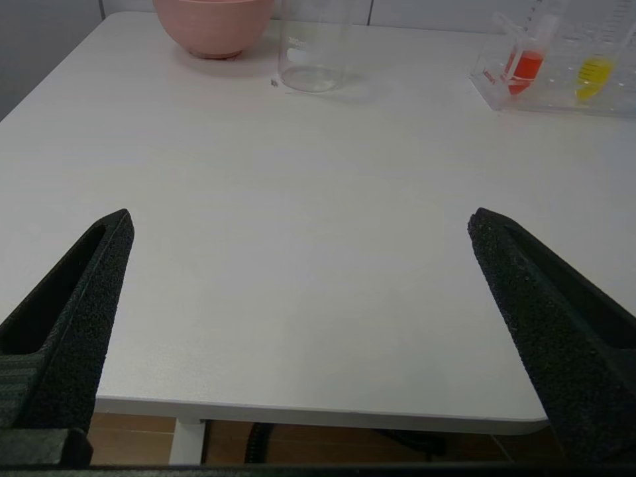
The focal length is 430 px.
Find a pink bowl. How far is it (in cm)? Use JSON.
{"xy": [216, 27], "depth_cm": 46.4}
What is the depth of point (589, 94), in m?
0.45
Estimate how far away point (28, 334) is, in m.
0.08
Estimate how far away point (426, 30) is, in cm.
62.6
